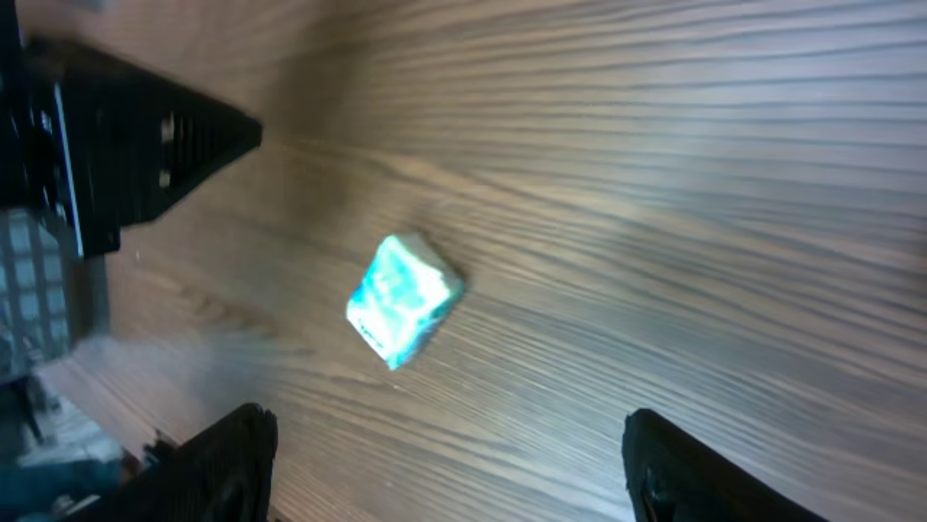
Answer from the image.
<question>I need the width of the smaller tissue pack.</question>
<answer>about 7.2 cm</answer>
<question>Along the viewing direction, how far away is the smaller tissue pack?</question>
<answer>about 28.1 cm</answer>
